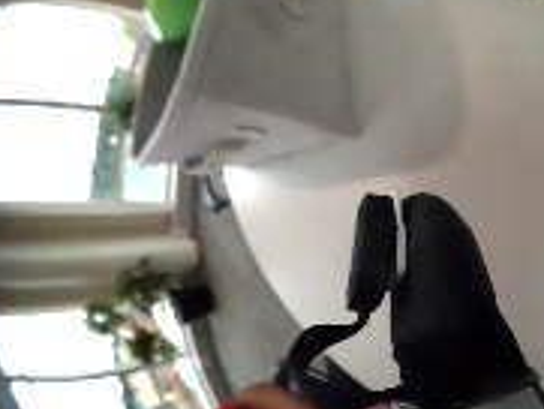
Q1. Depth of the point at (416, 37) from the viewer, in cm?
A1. I'd say 13.3cm.

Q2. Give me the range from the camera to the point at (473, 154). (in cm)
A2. Roughly 11.8cm from the viewpoint.

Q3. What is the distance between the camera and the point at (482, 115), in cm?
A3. About 10.9cm.

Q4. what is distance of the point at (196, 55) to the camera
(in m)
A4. The depth is 0.094m.

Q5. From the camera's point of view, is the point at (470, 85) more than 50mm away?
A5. Yes.

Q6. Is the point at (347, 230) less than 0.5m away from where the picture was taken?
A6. Yes.

